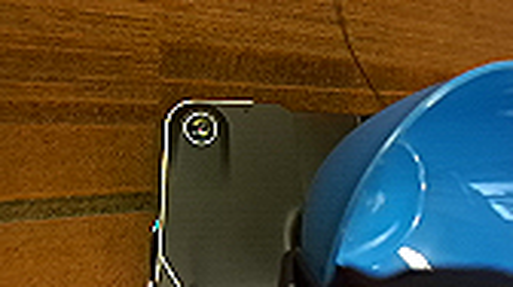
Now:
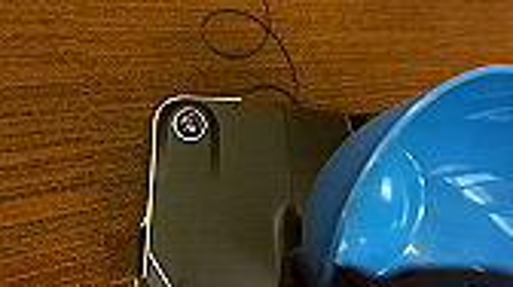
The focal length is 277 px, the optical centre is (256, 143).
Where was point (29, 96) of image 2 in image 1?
out of view
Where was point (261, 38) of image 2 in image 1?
out of view
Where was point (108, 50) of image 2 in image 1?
out of view
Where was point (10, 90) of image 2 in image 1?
out of view
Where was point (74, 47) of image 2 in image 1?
out of view
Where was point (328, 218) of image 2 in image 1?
on the gripper
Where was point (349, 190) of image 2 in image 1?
on the gripper
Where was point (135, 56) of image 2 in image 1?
out of view
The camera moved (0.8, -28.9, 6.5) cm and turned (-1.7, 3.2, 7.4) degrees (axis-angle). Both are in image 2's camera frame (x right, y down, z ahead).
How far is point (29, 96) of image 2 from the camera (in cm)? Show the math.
Same point in image 1: out of view, so can't triangulate
Depth by eye ≈ 63.8 cm
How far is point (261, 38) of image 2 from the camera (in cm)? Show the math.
Same point in image 1: out of view, so can't triangulate
Depth by eye ≈ 80.0 cm
